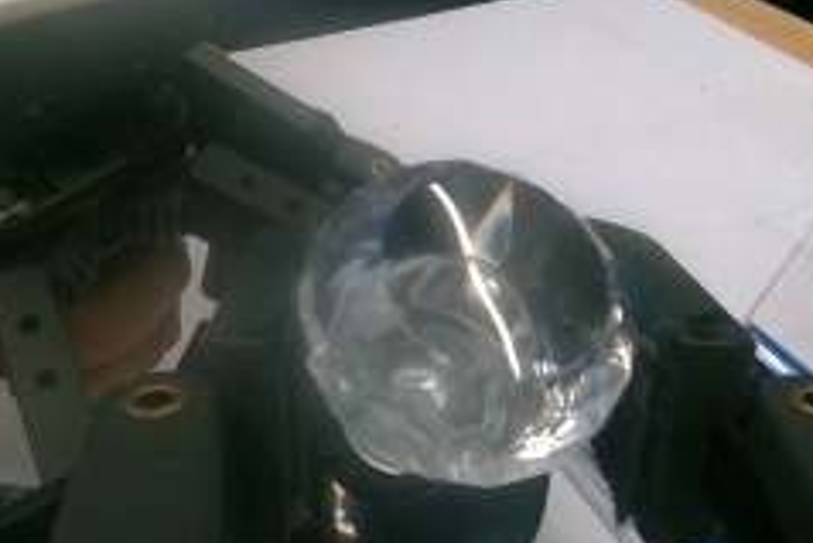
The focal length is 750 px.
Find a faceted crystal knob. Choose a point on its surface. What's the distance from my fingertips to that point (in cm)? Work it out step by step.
Where the fingertips would meet: pixel (443, 302), depth ≈ 11.2 cm
Faceted crystal knob: pixel (469, 350), depth ≈ 7.8 cm
Ahead = object depth − fingertip depth = 7.8 − 11.2 = -3.4 cm
Right of the fingertips ≈ 0.0 cm
Down from the fingertips ≈ 0.3 cm
Straight-line distance = √(ahead² + right² + down²) = √((-3.4)² + 0.0² + 0.3²) = 3.4 cm
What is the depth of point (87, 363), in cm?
16.6
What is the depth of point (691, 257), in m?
0.33
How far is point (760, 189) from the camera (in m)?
0.36
